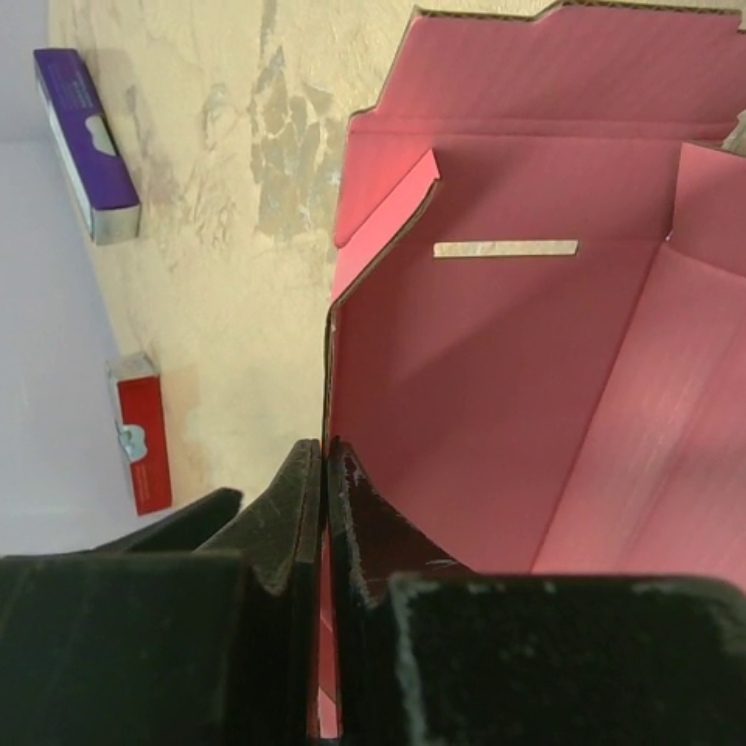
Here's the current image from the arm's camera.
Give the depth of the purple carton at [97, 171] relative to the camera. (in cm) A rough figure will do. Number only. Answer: 52
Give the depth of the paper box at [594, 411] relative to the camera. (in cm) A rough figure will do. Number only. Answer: 17
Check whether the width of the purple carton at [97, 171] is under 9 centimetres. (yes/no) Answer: yes
